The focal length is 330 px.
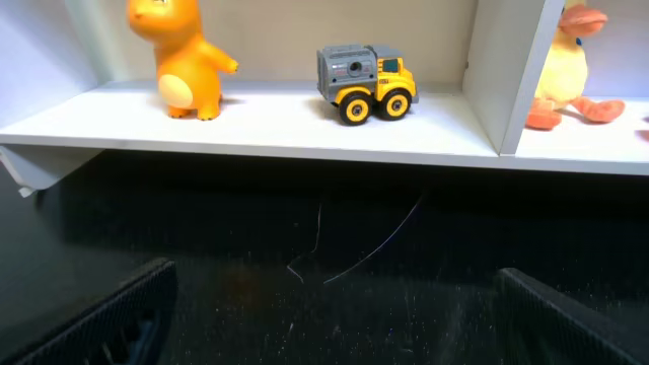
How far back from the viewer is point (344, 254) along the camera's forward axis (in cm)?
31.0

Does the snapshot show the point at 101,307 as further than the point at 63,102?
No

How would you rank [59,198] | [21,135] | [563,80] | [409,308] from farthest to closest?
[59,198]
[21,135]
[563,80]
[409,308]

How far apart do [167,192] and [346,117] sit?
0.245 meters

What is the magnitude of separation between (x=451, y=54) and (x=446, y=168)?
14.4cm

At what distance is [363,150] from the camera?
294 millimetres

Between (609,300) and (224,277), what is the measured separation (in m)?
0.316

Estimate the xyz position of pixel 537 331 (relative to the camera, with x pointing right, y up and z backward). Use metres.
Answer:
(0.053, -0.035, -0.078)

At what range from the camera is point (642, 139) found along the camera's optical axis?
0.291 meters

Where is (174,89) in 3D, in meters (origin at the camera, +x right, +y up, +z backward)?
(-0.148, 0.097, -0.339)

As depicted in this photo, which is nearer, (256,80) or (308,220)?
(308,220)

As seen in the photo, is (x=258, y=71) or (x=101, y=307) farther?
(x=258, y=71)

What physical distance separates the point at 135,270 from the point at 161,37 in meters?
0.221

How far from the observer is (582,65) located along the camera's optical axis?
314mm

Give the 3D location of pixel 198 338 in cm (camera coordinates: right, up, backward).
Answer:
(-9.0, -11.7, -24.7)

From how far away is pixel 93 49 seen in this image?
19.01 inches

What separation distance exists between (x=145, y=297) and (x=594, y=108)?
39.6 centimetres

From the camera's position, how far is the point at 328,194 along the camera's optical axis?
15.47 inches

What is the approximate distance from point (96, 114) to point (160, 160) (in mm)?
106

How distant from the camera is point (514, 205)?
14.19 inches

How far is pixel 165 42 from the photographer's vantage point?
0.313 m

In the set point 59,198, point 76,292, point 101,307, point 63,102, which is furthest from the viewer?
point 63,102

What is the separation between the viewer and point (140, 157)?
1.617ft
